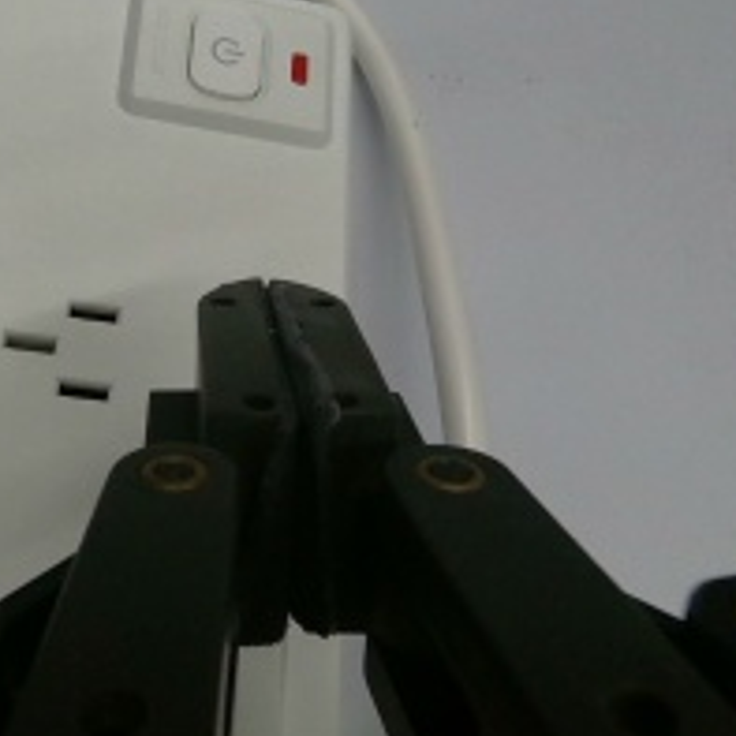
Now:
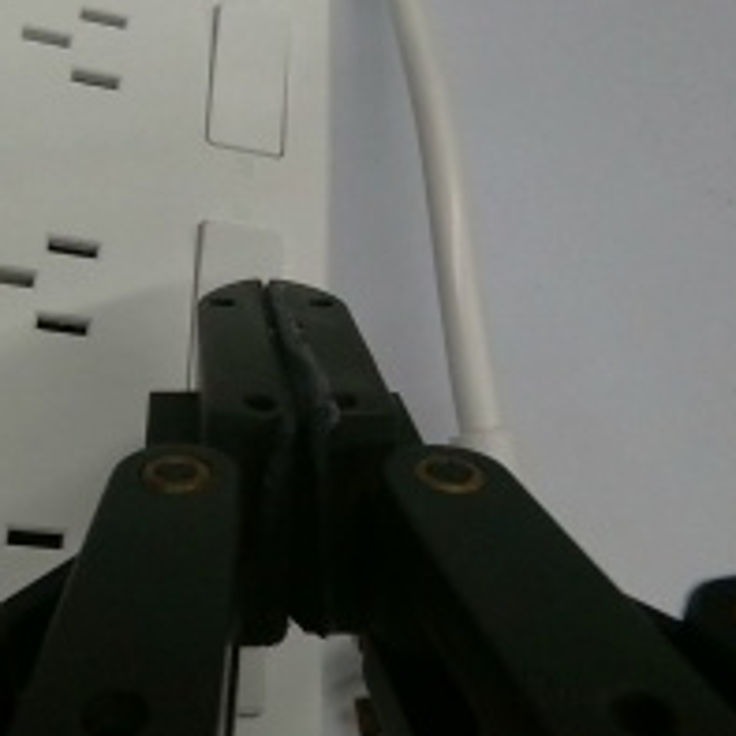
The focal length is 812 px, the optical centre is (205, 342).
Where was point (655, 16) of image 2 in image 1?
[707, 201]
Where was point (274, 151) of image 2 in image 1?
hidden
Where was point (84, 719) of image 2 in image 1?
on the gripper
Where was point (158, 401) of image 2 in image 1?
on the gripper
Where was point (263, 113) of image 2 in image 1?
hidden
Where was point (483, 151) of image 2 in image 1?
[516, 381]
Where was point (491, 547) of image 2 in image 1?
on the gripper
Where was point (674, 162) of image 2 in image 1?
[727, 376]
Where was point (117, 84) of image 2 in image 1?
[107, 390]
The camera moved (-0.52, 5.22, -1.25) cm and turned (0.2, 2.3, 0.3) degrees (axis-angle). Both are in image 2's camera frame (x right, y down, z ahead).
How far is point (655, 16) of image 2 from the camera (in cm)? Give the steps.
Same point in image 1: (707, 201)
Lens distortion: small
Corrected for the turn = (707, 201) rotated by (-0.2, -2.3, -0.3) degrees = (662, 205)
Disparity in y = 205 - 16 = 189 px
Pixels from centre = 205 - 342 = -137 px
Depth = (focal length * move down - pixels from centre * move ahead) / disparity = (812 * 5.22 - (-137) * (-1.25)) / 189 = (4238.64 - 171.25) / 189 = 4067.39 / 189 = 21.5 cm
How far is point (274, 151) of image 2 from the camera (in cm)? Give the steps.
Same point in image 1: hidden, so can't triangulate
Estimated depth: about 14.1 cm
